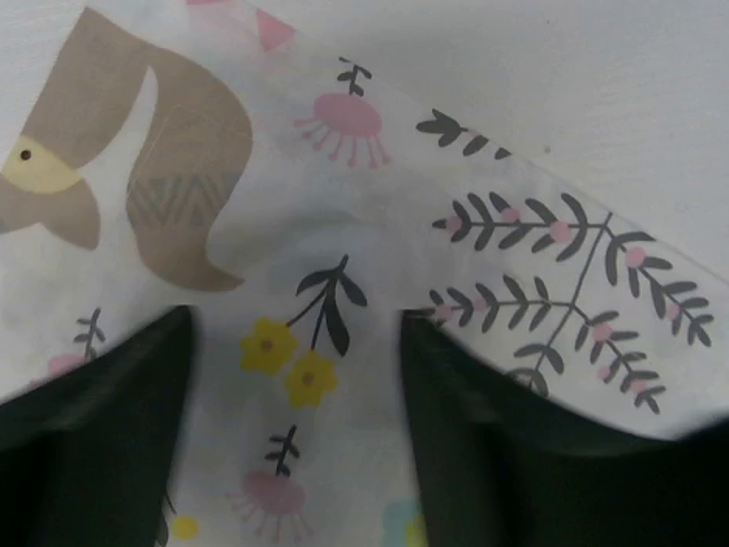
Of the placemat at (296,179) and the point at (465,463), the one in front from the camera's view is the point at (465,463).
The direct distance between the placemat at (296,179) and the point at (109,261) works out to 2.0 in.
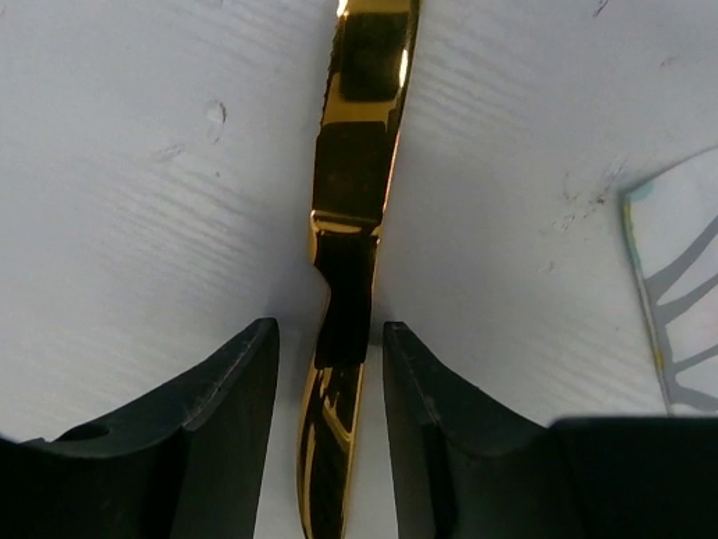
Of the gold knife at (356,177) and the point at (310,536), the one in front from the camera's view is the gold knife at (356,177).
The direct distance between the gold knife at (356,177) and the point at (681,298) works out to 3.6 in.
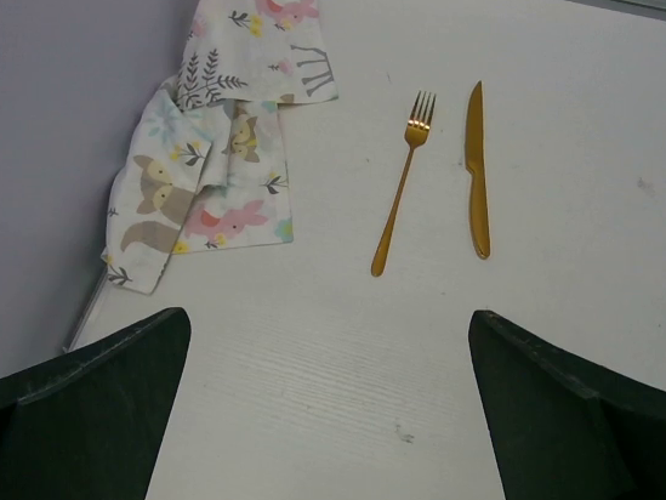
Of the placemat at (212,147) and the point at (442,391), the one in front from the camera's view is the point at (442,391).
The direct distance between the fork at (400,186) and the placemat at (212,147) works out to 7.3 in.
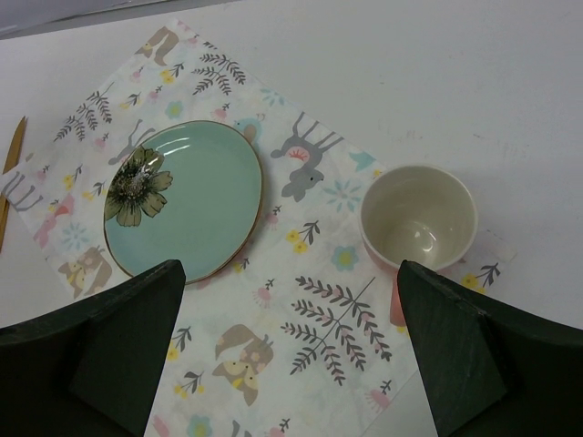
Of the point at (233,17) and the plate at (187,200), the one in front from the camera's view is the plate at (187,200).
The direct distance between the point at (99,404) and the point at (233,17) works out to 20.9 in.
